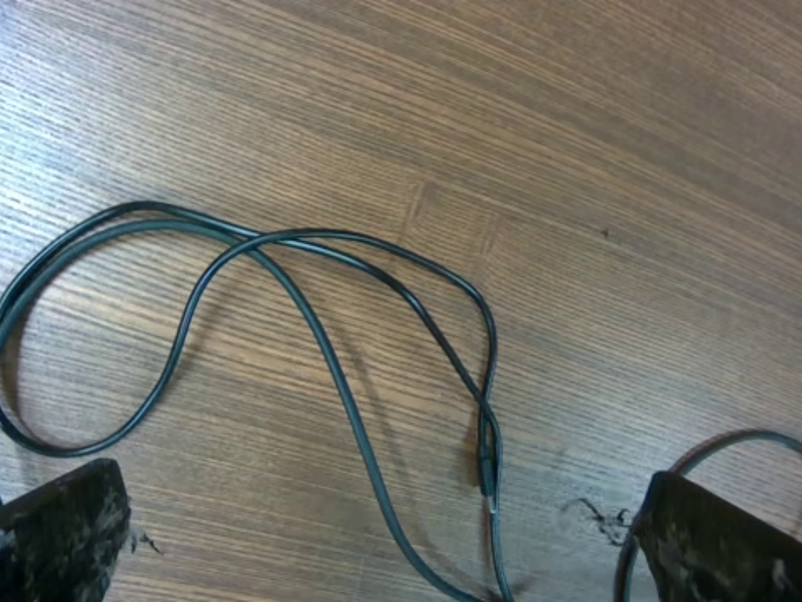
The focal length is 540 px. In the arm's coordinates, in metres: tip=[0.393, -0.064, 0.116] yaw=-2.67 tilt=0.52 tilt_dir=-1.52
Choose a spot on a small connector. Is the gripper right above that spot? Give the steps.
Small connector: at (485, 460)
Going straight down, the gripper lands at: (317, 390)
Offset right in the picture ≈ 0.074 m
Offset up in the picture ≈ -0.033 m
Picture right, in the arm's axes = (cos(yaw), sin(yaw)) = (cos(-2.67), sin(-2.67)) = (-0.891, -0.454)
Picture up, in the arm's axes = (-sin(yaw), cos(yaw)) = (0.454, -0.891)
Move = offset right * picture right + offset up * picture up = 0.074 * (-0.891, -0.454) + (-0.033) * (0.454, -0.891) = (-0.081, -0.004) m
Goal = tip + move = (0.393, -0.064) + (-0.081, -0.004) = (0.312, -0.068) m
Distance to move = sqrt((-0.081)^2 + (-0.004)^2) = 0.081 m
Lined up (within 0.02 m)? 0.081 >= 0.02, so no
